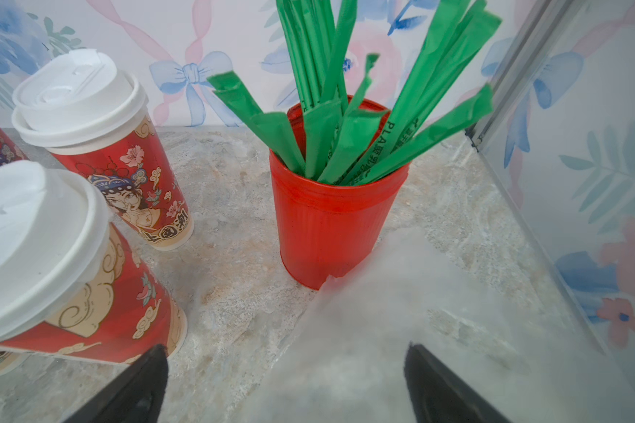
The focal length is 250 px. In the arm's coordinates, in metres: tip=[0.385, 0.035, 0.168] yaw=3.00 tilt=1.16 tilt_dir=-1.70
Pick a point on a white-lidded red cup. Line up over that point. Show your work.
White-lidded red cup: pixel (80, 114)
Going straight down, the gripper lands at: (296, 402)
Offset right in the image ≈ -0.145 m
Offset up in the image ≈ 0.133 m
Image right, in the arm's axes = (cos(yaw), sin(yaw)) = (cos(3.00), sin(3.00)) = (-0.990, 0.141)
Image up, in the arm's axes = (-sin(yaw), cos(yaw)) = (-0.141, -0.990)
Move = offset right × image right + offset up × image up = -0.145 × (-0.990, 0.141) + 0.133 × (-0.141, -0.990) = (0.125, -0.152) m
Target = tip + move = (0.385, 0.035) + (0.125, -0.152) = (0.510, -0.117) m
Distance to move = √(0.125² + (-0.152)²) = 0.197 m
Lined up to begin with (within 0.02 m)? 0.197 ≥ 0.02, so no
